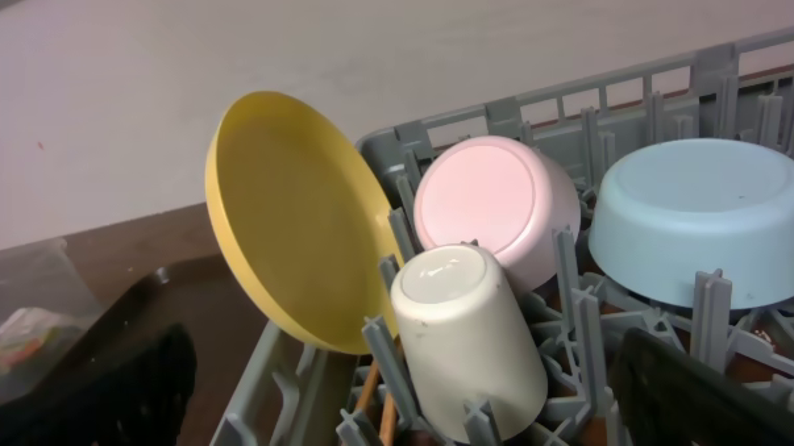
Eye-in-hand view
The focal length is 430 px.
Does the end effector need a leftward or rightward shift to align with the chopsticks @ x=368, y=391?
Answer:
left
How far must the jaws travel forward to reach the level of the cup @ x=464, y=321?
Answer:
8cm
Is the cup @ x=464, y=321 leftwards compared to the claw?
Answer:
no
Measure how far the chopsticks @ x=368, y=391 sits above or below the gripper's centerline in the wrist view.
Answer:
down: 14cm
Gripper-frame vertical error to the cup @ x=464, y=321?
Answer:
down: 5cm
